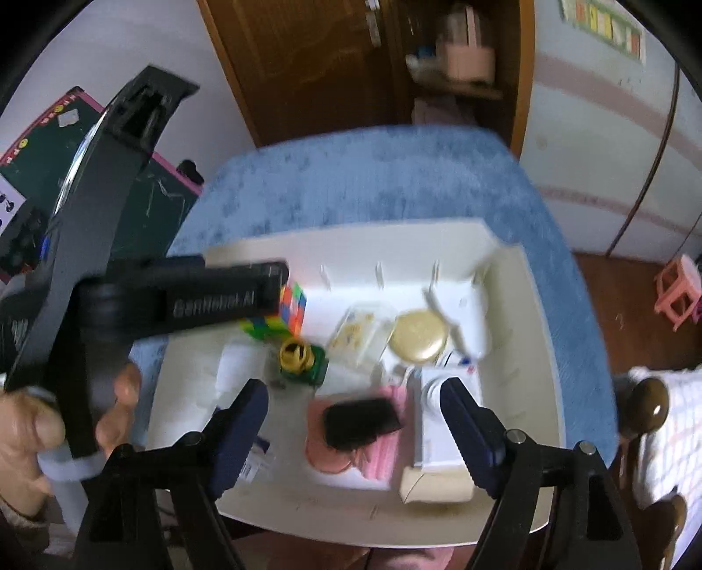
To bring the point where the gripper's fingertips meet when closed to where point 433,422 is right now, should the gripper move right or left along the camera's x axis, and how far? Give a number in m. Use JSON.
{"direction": "right", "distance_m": 0.057}

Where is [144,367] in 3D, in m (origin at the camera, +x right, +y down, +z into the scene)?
(-0.303, 0.083, 0.295)

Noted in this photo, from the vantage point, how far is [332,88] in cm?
102.9

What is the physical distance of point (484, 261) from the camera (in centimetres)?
24.4

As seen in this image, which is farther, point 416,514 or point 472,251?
point 472,251

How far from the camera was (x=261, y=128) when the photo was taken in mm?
1246

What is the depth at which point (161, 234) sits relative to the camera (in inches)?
20.79

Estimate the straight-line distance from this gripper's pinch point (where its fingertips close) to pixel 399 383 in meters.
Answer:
0.11

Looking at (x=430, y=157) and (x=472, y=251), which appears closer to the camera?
(x=472, y=251)

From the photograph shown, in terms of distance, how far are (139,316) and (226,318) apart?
34 millimetres

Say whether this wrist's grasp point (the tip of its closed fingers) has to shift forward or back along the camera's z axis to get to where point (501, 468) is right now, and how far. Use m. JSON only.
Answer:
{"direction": "back", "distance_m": 0.065}

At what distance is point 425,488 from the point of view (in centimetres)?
16.7

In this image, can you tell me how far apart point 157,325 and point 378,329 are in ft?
0.66

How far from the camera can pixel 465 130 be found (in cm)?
45.9

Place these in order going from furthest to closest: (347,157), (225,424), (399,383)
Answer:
(347,157)
(399,383)
(225,424)

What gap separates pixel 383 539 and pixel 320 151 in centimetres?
59.0

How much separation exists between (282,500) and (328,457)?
0.205 feet

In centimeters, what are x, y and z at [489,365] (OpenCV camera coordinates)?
(12.6, 5.2, 22.9)

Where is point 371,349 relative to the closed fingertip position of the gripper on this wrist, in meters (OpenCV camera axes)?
(0.014, -0.001, 0.113)

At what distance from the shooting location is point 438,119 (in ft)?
2.87

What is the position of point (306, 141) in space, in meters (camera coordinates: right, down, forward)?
(-0.110, -0.380, 0.521)

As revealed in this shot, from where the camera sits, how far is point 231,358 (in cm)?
24.7

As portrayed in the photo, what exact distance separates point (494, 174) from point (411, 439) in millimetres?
415

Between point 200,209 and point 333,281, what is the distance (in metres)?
0.38

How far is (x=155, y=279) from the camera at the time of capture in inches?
2.63

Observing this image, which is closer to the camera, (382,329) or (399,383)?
(399,383)

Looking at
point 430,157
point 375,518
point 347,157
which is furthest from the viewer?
point 347,157
